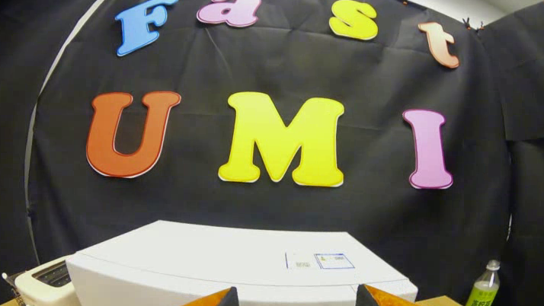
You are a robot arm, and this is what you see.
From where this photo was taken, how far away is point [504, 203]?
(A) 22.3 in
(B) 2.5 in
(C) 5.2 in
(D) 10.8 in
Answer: A
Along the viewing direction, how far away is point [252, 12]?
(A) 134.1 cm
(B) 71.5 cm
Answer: B
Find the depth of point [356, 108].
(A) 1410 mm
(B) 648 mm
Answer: B
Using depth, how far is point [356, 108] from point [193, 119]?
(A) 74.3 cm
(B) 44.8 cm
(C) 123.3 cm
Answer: B
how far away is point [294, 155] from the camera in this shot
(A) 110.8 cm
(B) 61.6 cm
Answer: B
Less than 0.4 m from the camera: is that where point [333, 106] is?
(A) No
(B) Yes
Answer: A
